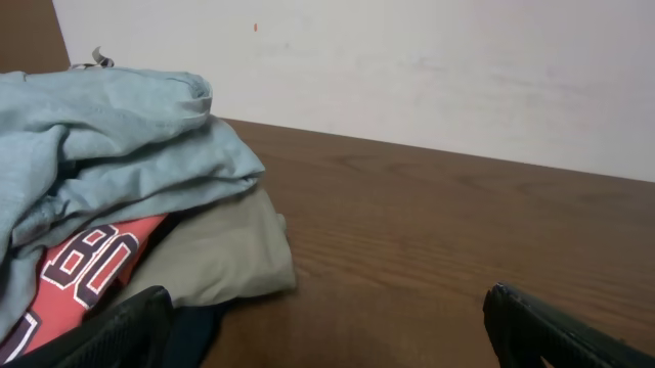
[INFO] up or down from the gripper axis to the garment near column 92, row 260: down
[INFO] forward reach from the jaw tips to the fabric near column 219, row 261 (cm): 11.8
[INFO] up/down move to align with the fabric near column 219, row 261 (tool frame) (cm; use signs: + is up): -8.1
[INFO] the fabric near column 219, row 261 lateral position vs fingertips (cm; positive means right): -7.8
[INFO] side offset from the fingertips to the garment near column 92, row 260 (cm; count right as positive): -13.5
